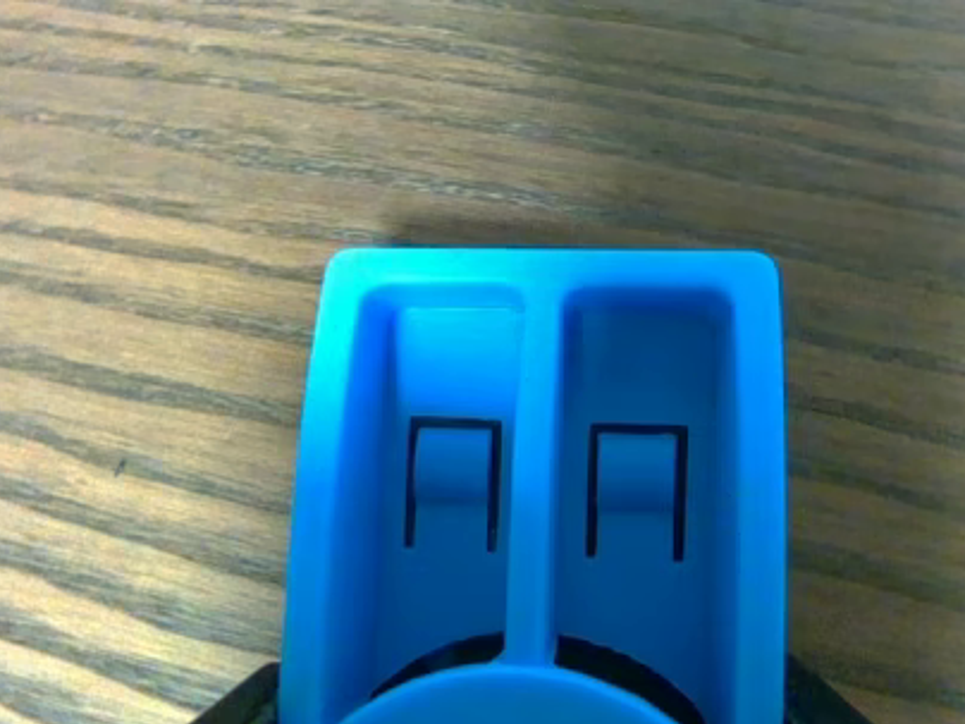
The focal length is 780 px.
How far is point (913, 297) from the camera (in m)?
0.100
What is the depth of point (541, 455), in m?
0.082
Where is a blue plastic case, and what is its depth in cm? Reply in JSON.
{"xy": [531, 694], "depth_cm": 7.0}
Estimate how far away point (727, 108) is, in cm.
10.6
